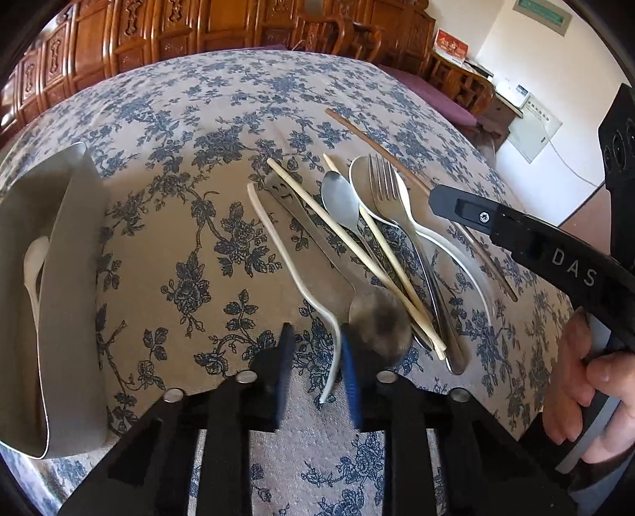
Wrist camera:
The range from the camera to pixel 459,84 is 84.1 cm.
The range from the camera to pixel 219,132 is 20.4 cm.
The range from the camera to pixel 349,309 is 14.6 cm.
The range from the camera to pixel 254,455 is 9.6 cm.
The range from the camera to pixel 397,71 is 89.4 cm.
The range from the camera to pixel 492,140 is 116.2 cm.
